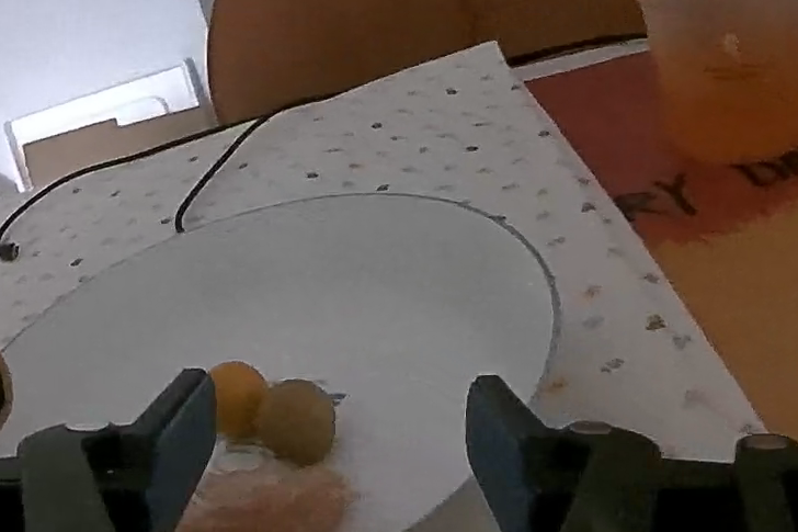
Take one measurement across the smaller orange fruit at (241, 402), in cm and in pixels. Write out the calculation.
True size ~ 2.5 cm
Edge pixels: (236, 362), (247, 438)
Apparent size = sqrt((247 - 236)**2 + (438 - 362)**2) = 77 px
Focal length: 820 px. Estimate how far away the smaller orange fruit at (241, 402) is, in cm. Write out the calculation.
Depth = focal length * true size / apparent size = 820 * 2.5 / 77 = 26.6 cm
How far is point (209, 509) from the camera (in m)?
0.210
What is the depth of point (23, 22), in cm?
167.6
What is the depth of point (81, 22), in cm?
168.3
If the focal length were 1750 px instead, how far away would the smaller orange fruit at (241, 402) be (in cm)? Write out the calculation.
Depth = focal length * true size / apparent size = 1750 * 2.5 / 77 = 56.8 cm
